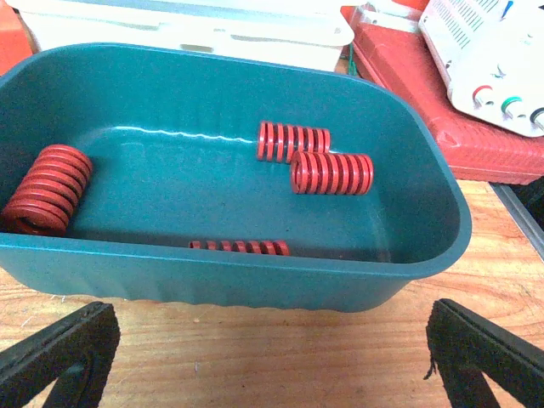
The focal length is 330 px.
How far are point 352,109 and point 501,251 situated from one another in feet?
0.489

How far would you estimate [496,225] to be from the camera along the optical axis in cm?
25.3

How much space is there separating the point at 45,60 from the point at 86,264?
143mm

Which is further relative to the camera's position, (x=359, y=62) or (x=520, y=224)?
(x=359, y=62)

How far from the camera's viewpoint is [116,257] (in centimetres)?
12.0

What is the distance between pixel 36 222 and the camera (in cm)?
17.2

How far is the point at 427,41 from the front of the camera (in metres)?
0.353

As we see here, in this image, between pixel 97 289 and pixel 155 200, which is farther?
pixel 155 200

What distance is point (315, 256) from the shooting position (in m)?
0.205

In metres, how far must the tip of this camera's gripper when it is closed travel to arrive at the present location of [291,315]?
0.090

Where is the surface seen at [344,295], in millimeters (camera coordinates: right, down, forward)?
(35, 43, 153)

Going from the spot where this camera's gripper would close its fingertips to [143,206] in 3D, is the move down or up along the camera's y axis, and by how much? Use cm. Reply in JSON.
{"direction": "up", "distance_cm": 3.1}

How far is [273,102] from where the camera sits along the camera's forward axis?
24.6cm

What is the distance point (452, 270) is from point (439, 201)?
6.9 cm

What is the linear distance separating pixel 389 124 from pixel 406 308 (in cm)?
12.4

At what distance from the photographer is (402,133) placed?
0.726ft

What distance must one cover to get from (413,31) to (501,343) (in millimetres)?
444

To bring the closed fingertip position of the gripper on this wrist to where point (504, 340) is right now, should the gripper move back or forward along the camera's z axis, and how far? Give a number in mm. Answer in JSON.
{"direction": "back", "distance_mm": 29}

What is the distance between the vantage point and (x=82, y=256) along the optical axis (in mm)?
120

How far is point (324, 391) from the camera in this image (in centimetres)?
15.6

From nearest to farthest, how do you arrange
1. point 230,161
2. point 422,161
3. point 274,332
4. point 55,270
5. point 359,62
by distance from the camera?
1. point 55,270
2. point 274,332
3. point 422,161
4. point 230,161
5. point 359,62

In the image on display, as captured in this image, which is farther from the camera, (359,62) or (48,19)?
(359,62)

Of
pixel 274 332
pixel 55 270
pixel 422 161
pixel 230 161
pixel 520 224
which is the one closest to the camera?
pixel 55 270

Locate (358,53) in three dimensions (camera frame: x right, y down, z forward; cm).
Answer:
(10.1, -16.9, 37.3)

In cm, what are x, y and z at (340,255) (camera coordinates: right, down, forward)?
(4.5, 3.3, 20.8)

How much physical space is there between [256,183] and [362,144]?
3.50 inches

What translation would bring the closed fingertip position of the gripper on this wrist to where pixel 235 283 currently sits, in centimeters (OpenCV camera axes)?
(-1.5, 0.2, 4.7)
